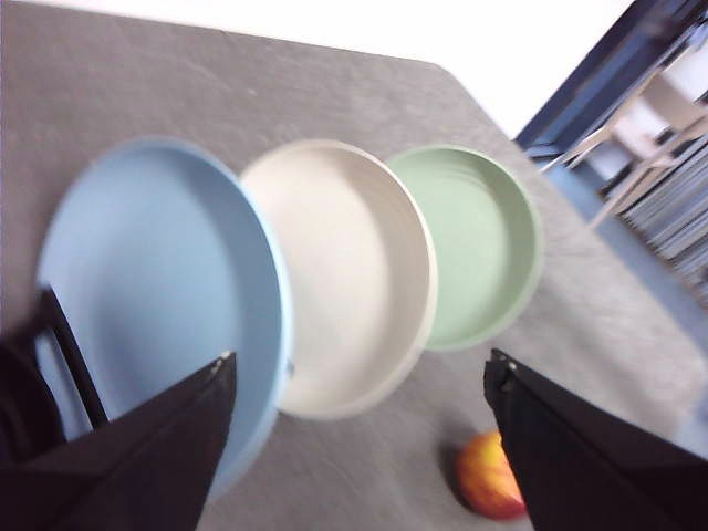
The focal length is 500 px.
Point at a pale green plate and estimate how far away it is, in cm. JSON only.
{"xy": [480, 216], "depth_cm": 49.3}
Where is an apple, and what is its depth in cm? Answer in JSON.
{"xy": [490, 491], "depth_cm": 41.2}
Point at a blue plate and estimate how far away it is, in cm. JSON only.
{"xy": [160, 262], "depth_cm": 30.7}
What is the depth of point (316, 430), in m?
0.413
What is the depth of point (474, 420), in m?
0.508
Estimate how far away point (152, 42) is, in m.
0.616
